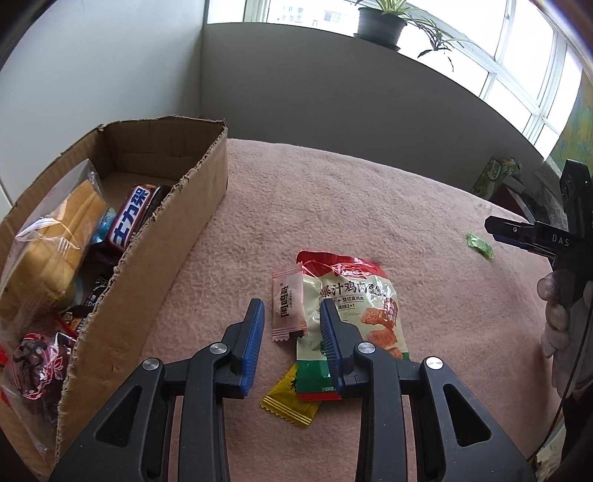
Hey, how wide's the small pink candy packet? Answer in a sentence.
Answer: To fit around the small pink candy packet, the fingers should spread 1.9 cm.
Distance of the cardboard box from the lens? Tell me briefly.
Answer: The depth at the cardboard box is 10.0 cm.
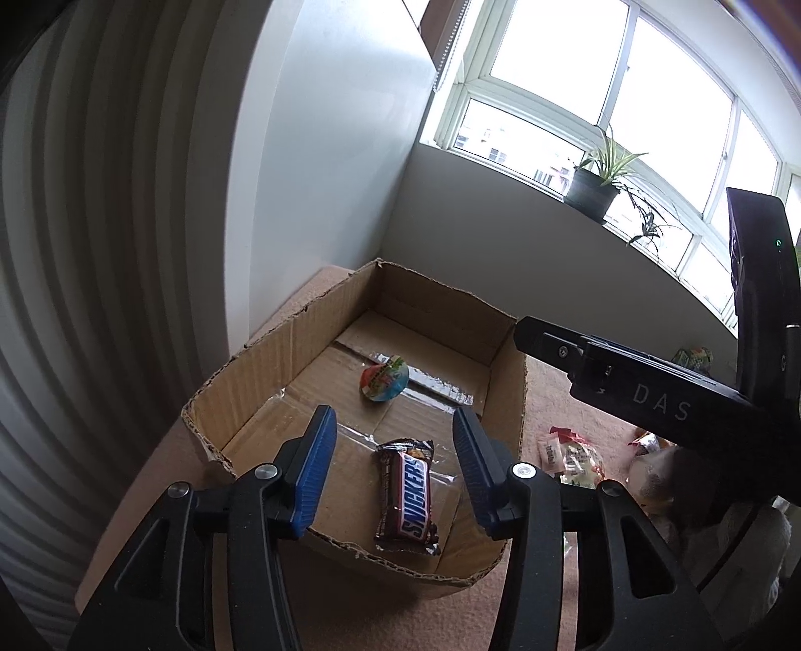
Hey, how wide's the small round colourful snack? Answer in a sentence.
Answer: To fit around the small round colourful snack, the fingers should spread 3.1 cm.
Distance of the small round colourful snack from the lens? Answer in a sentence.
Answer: The depth at the small round colourful snack is 24.4 cm.
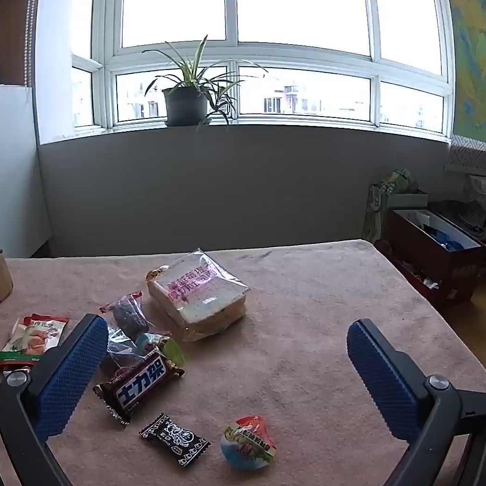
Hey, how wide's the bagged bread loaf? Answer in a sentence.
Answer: To fit around the bagged bread loaf, the fingers should spread 9.6 cm.
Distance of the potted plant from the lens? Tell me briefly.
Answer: The depth at the potted plant is 77.6 cm.
